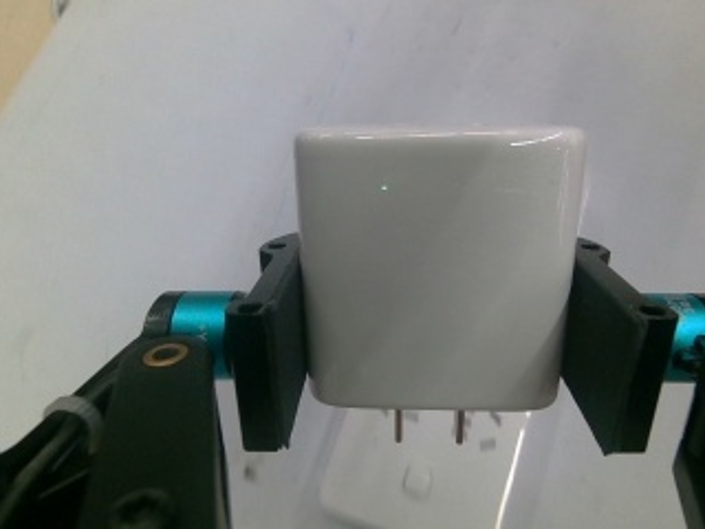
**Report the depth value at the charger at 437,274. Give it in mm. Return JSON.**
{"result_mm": 84}

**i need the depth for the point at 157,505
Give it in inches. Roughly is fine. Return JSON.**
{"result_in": 2}

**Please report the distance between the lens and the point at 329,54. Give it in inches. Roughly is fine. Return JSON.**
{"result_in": 13}

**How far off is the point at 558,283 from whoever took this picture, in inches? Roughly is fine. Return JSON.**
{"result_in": 3}

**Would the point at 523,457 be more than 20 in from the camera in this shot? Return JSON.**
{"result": false}

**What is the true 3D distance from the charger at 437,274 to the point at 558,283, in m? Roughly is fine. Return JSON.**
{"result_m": 0.02}

